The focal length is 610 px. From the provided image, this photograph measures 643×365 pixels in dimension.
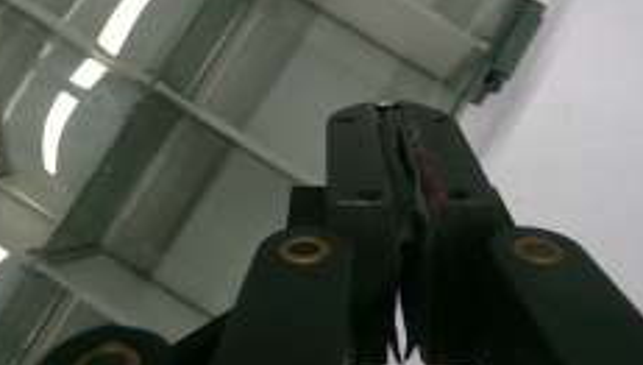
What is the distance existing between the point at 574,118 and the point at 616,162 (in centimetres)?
1.9

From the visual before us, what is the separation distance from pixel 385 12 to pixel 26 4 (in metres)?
0.088

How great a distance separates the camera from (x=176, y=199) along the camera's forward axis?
17.8cm

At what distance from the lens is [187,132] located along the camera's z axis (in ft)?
0.586

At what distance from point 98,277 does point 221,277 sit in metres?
0.036

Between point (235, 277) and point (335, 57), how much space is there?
0.072 meters

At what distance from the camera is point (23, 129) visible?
0.579 feet

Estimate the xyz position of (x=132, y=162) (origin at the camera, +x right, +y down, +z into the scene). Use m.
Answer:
(-0.050, -0.005, 0.161)

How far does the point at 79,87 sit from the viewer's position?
178 mm

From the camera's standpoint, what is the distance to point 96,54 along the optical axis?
0.174 m

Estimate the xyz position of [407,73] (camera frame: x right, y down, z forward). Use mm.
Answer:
(26, -33, 182)

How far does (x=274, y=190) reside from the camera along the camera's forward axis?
179 millimetres

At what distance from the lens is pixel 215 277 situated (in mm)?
178

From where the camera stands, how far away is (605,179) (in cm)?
18.5

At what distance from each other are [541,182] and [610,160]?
0.077ft

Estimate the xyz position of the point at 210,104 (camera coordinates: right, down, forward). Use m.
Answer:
(-0.033, -0.023, 0.179)

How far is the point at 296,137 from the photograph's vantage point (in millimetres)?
180

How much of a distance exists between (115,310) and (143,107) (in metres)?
0.047
